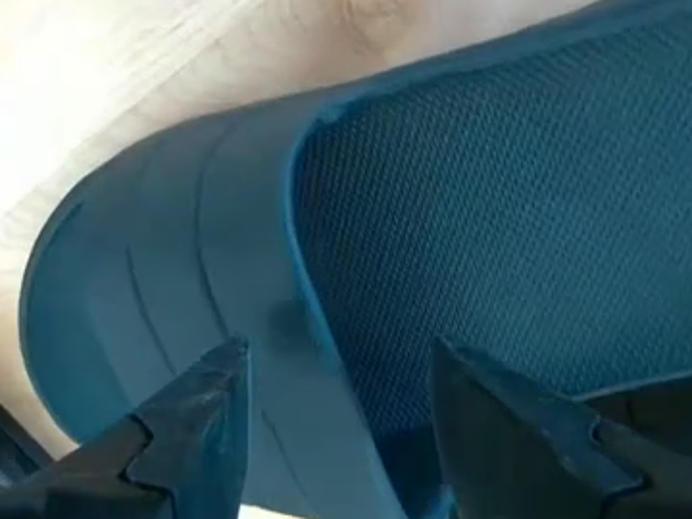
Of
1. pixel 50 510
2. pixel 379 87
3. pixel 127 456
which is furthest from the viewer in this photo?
pixel 379 87

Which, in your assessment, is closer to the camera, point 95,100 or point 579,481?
point 579,481

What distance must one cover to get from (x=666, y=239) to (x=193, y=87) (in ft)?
0.370

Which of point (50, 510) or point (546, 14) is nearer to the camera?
point (50, 510)

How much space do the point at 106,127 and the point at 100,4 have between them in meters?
0.032

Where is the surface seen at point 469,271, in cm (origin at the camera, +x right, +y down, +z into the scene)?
(2.7, 0.3, 14.1)

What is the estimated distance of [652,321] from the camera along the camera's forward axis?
0.144 m

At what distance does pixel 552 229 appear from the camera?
0.137 metres

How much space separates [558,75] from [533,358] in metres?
0.063

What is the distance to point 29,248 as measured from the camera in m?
0.186

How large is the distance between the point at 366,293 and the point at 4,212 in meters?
0.118

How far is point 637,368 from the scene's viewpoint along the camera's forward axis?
5.85 inches

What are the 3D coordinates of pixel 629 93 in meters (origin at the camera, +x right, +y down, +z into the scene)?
(0.053, -0.032, 0.125)

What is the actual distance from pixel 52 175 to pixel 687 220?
15.9 centimetres

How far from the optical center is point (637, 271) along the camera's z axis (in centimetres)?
14.0

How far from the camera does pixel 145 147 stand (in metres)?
0.155

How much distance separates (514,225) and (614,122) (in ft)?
0.090

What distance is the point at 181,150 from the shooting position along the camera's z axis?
142mm

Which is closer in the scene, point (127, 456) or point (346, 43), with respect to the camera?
point (127, 456)

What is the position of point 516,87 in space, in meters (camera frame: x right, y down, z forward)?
(0.033, -0.034, 0.126)

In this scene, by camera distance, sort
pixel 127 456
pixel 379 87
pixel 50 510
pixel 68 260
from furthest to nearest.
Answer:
pixel 68 260 → pixel 379 87 → pixel 127 456 → pixel 50 510

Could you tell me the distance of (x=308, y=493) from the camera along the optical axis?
0.478 ft

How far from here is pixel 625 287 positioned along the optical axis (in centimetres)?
14.1
